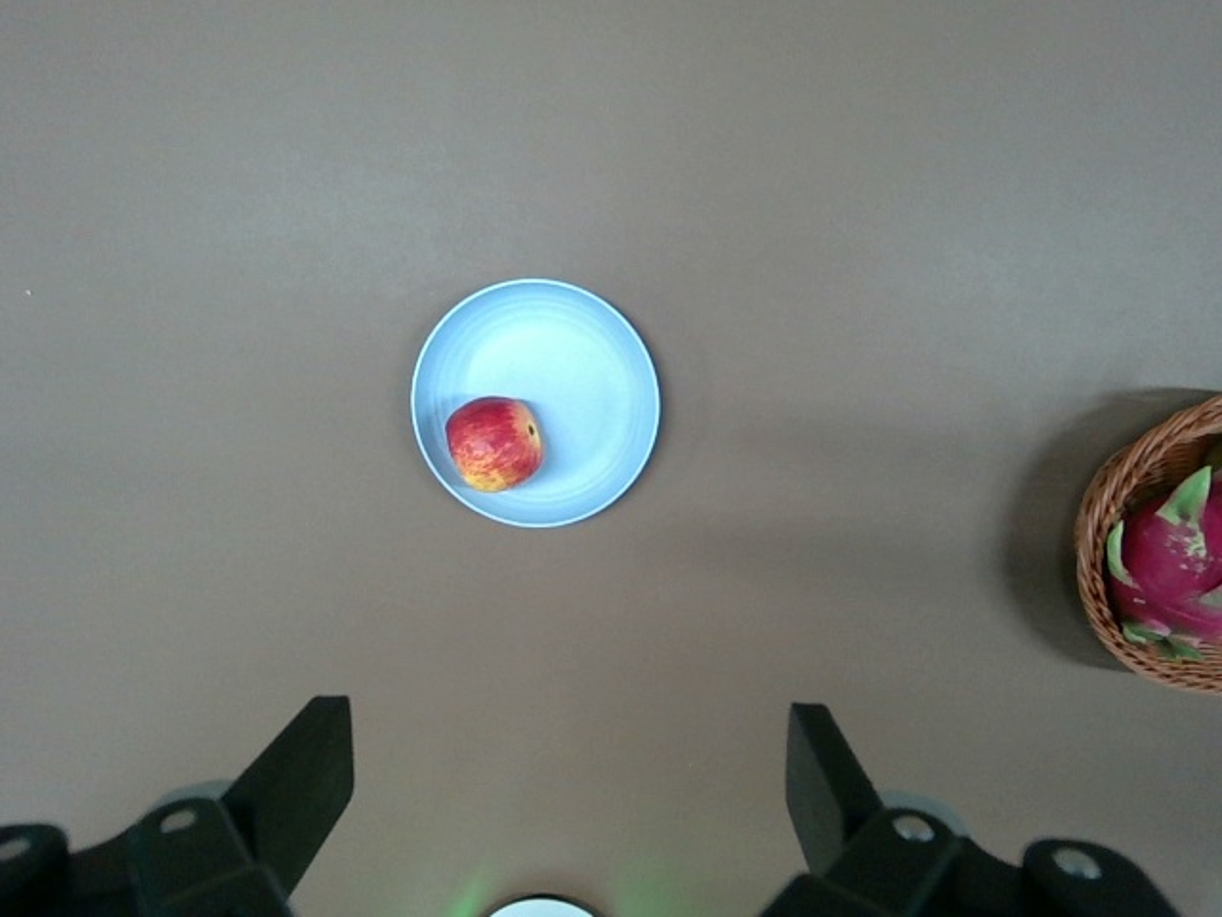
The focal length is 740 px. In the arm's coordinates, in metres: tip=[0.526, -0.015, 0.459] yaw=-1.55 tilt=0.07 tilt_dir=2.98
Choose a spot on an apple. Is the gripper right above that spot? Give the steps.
Apple: pixel (493, 440)
Where the gripper would land: (611, 456)
Offset right in the picture ≈ -0.087 m
Offset up in the picture ≈ 0.023 m
Picture right, in the arm's axes = (cos(yaw), sin(yaw)) = (cos(-1.55), sin(-1.55)) = (0.021, -1.000)
Picture up, in the arm's axes = (-sin(yaw), cos(yaw)) = (1.000, 0.021)
Move = offset right × picture right + offset up × picture up = -0.087 × (0.021, -1.000) + 0.023 × (1.000, 0.021) = (0.021, 0.087) m
Goal = tip + move = (0.526, -0.015) + (0.021, 0.087) = (0.547, 0.072) m
Length of the move = √(0.021² + 0.087²) = 0.089 m
Lined up (within 0.02 m)? 0.089 ≥ 0.02, so no
